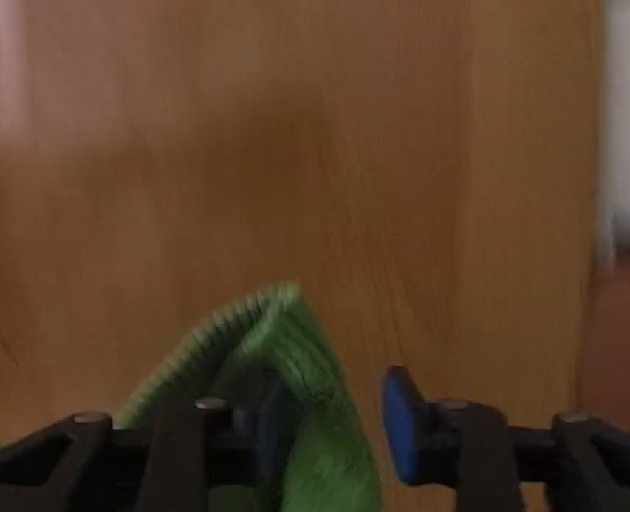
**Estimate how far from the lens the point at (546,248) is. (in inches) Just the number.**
10.5

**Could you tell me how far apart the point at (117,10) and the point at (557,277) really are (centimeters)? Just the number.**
30.4

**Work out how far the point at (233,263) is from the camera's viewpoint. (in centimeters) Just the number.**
32.0

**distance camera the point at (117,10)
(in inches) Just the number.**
12.0

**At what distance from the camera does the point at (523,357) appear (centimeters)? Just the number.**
28.1

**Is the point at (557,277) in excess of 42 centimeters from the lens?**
No.

